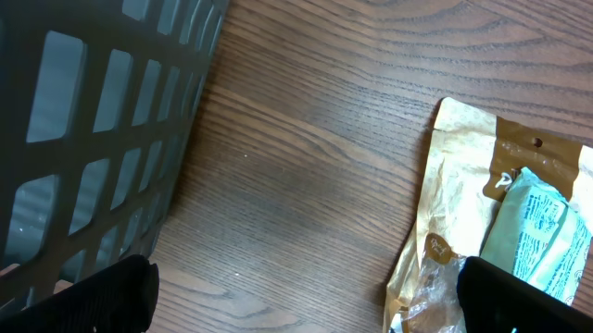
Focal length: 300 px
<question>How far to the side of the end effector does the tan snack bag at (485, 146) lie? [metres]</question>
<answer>0.135m right</answer>
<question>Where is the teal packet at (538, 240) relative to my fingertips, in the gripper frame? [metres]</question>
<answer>0.157m right / 0.056m down / 0.082m forward</answer>
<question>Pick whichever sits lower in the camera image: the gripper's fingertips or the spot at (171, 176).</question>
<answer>the gripper's fingertips</answer>
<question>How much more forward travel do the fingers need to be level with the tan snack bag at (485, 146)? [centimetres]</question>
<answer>12.9cm</answer>
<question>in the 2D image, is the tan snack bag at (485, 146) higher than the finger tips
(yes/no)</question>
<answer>yes</answer>
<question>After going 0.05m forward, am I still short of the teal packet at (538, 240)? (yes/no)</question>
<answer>yes</answer>
